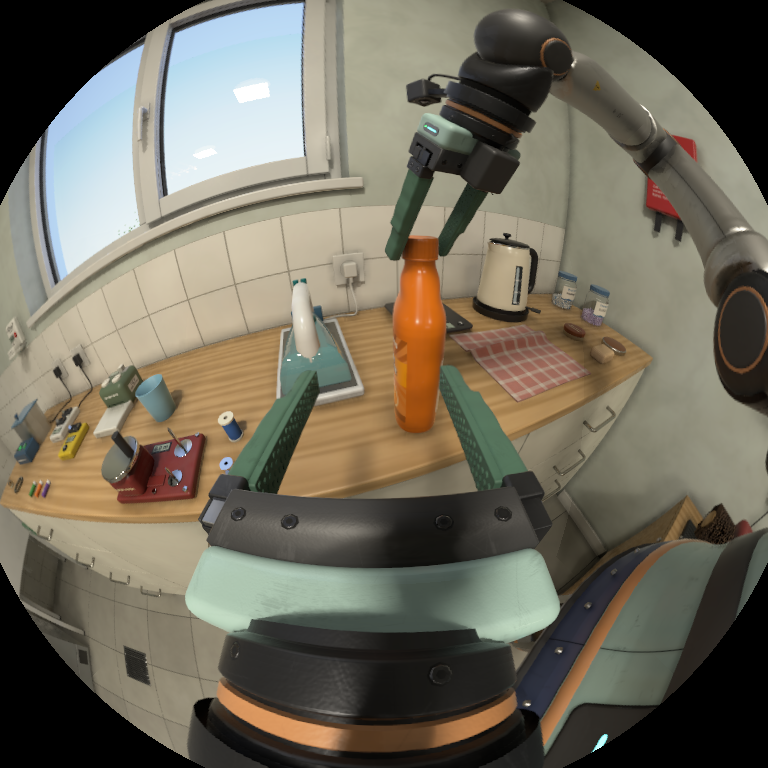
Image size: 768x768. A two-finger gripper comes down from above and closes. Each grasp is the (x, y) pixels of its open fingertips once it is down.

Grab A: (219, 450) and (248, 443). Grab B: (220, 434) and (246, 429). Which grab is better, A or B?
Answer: B

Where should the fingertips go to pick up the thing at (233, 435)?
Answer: [[221, 439], [245, 423]]

